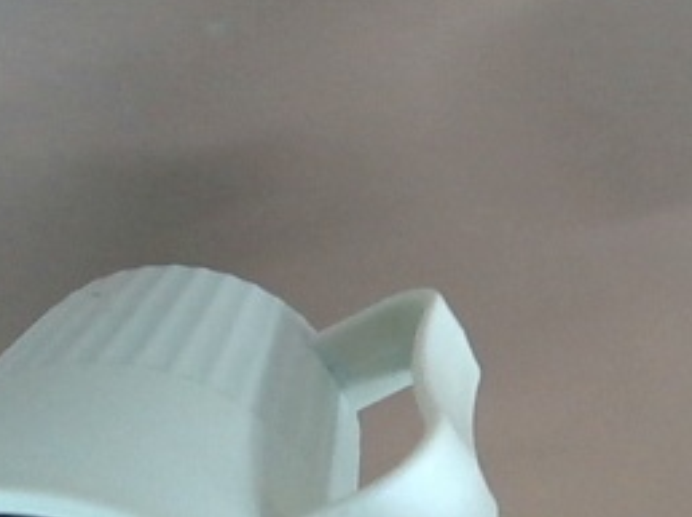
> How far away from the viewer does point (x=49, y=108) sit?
36.0 centimetres.
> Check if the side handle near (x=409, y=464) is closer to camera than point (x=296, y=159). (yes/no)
Yes.
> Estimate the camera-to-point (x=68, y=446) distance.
14.6 centimetres.
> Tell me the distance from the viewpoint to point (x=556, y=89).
33.2 centimetres.
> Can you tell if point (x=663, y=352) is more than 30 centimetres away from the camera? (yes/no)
Yes.
